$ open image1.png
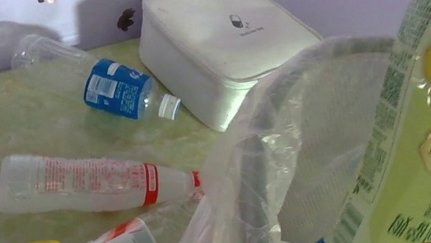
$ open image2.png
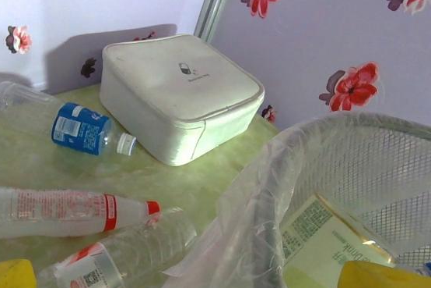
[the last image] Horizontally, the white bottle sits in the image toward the left.
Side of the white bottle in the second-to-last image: left.
